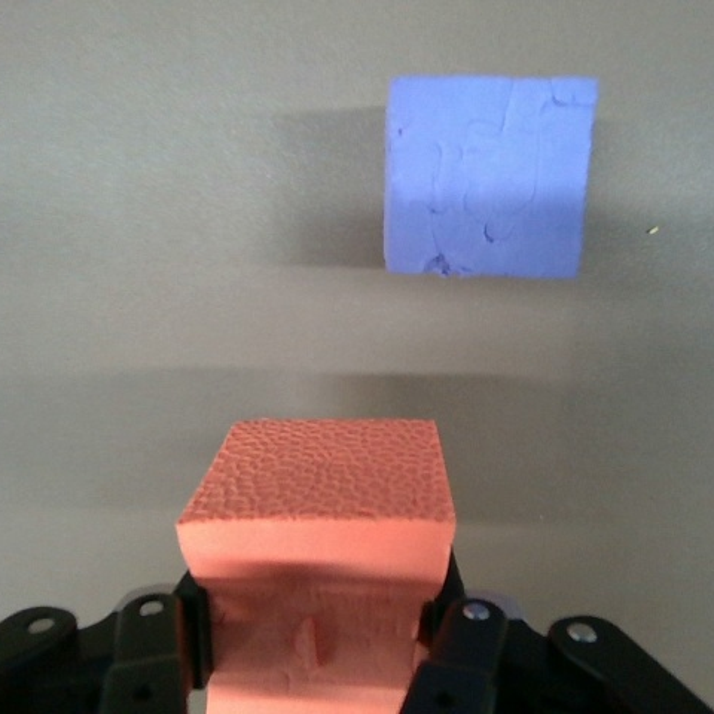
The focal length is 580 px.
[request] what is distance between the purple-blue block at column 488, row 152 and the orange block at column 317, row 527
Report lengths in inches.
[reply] It's about 4.8in.
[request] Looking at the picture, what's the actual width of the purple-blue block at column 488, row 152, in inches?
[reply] I'd say 2.4in.
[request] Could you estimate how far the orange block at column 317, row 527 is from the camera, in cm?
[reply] Looks like 11.8cm.
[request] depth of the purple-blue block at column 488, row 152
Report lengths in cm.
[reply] Approximately 17.4cm.
